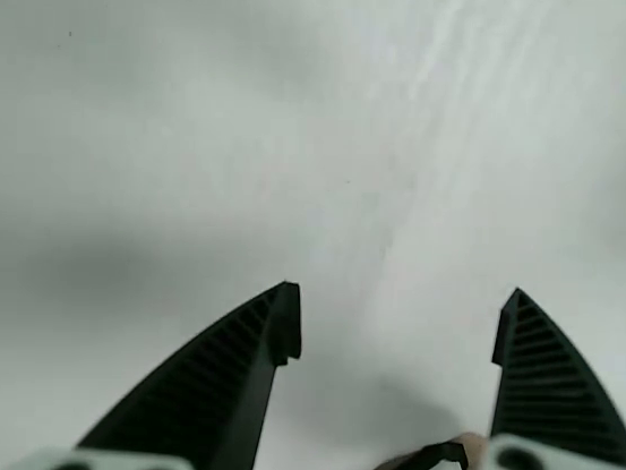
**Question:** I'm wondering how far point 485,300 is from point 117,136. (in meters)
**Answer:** 0.150 m.

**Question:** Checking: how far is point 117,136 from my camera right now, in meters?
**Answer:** 0.169 m.

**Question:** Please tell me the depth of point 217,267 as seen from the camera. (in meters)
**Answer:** 0.195 m.

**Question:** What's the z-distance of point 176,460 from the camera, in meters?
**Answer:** 0.076 m.

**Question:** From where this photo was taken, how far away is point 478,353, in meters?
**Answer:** 0.219 m.

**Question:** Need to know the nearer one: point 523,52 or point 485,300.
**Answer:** Point 523,52.

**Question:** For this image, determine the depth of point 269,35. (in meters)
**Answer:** 0.155 m.

